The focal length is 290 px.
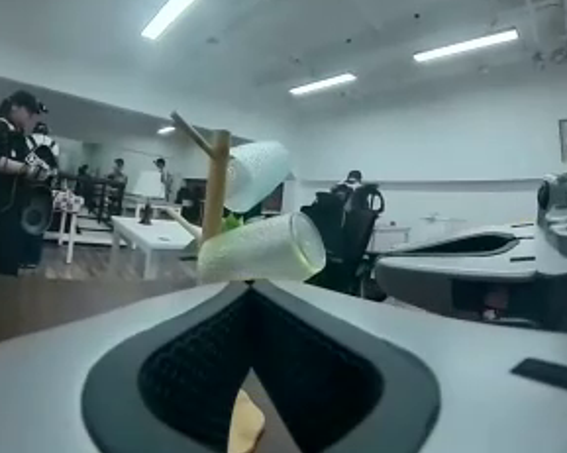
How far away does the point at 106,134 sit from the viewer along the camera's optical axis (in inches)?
185.90

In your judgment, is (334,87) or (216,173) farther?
(334,87)

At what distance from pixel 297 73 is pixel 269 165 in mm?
5231

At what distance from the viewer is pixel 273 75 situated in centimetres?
500.8

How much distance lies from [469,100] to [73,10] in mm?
6067

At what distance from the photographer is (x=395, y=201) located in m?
4.832

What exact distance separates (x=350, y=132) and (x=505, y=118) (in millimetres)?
2566

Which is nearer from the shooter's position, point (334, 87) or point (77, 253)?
point (77, 253)

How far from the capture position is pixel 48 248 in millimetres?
3107

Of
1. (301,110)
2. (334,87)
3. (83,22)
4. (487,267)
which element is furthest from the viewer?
(301,110)

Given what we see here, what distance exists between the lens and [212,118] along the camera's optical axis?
4882 millimetres

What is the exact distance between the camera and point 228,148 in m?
0.313

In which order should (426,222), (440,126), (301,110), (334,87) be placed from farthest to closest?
1. (301,110)
2. (334,87)
3. (440,126)
4. (426,222)

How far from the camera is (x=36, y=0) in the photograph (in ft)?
7.847

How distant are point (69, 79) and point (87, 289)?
4117 mm

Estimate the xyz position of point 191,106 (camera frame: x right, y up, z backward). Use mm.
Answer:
(-1556, 1988, -4543)

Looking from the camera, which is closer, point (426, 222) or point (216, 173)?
point (216, 173)

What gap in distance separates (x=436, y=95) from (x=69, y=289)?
5088 millimetres

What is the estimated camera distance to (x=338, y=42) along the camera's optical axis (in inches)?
149.42

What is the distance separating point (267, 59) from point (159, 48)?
185.5 cm

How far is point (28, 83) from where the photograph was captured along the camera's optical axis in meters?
2.756

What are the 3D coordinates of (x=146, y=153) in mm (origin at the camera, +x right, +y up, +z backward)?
(-2732, 1357, -5369)

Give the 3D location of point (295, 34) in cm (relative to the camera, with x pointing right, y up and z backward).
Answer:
(23.9, 272.5, -366.0)
